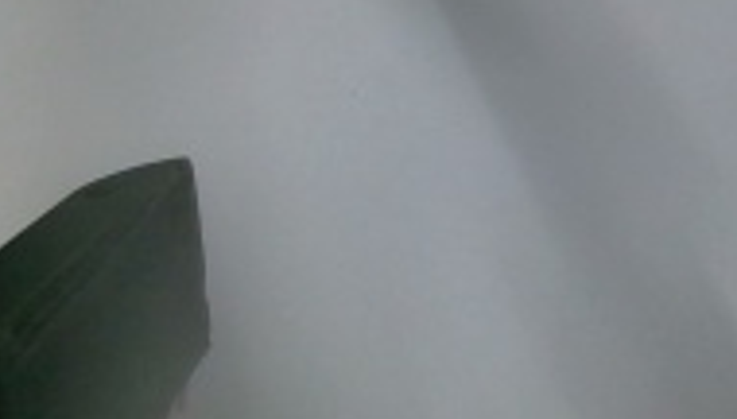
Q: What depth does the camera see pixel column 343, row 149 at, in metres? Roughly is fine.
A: I'd estimate 0.18m.
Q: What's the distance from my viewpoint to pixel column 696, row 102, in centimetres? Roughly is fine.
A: The depth is 17cm.
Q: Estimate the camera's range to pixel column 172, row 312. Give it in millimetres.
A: I'd say 89mm.
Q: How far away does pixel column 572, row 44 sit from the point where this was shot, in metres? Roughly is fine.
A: That's 0.18m.
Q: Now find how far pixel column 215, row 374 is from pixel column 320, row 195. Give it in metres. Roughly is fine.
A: Roughly 0.04m in a straight line.
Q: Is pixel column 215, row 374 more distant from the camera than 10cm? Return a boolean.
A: True
